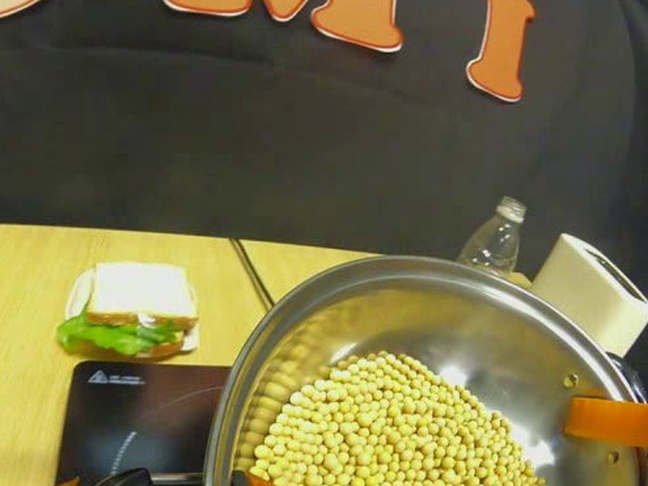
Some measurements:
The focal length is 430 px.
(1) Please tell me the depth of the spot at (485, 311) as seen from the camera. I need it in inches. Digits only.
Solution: 10.6
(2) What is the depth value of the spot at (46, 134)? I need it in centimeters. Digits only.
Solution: 48.7
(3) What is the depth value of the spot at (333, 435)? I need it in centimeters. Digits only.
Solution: 19.8
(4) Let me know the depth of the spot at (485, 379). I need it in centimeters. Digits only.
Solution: 26.5
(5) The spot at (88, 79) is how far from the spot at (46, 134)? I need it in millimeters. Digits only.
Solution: 114
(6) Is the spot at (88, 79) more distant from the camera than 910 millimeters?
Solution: no
